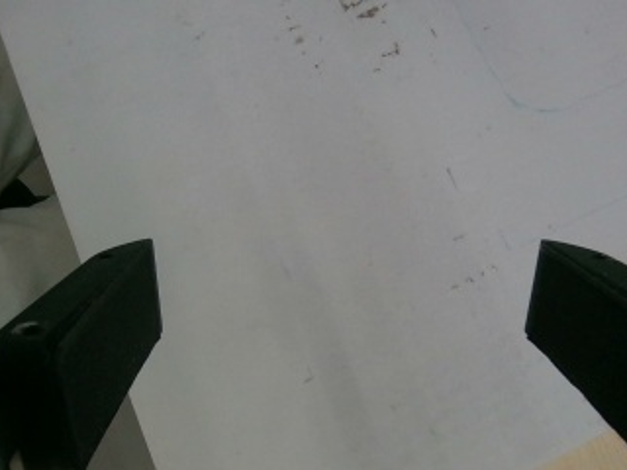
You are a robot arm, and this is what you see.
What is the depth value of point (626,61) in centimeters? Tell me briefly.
The depth is 30.7 cm.
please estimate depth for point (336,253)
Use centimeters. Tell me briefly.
Roughly 26.9 cm.
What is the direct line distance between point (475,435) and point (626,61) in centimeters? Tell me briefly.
They're about 27.9 cm apart.
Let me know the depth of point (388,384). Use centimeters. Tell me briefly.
Estimated at 25.7 cm.
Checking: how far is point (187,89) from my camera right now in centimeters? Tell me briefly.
28.2 cm from the camera.
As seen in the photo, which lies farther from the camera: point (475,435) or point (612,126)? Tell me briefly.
Looks like point (612,126).
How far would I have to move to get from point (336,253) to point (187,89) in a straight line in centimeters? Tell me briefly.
Best guess: 14.8 cm.
